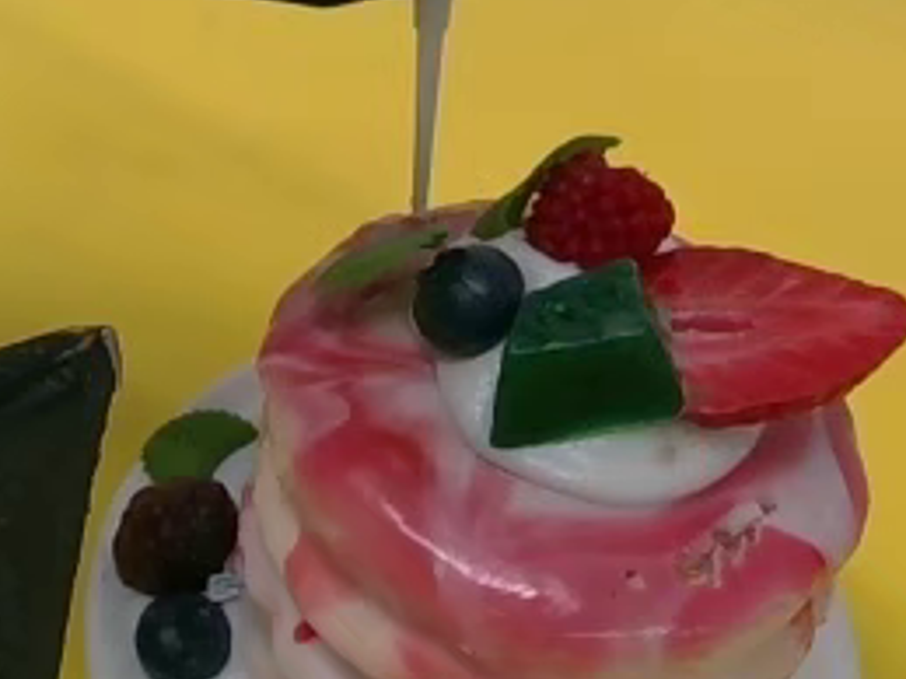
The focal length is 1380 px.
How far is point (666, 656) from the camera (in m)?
0.162
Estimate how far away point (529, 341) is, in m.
0.162
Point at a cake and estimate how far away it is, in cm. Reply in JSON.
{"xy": [550, 537], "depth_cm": 16.2}
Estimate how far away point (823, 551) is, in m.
0.173
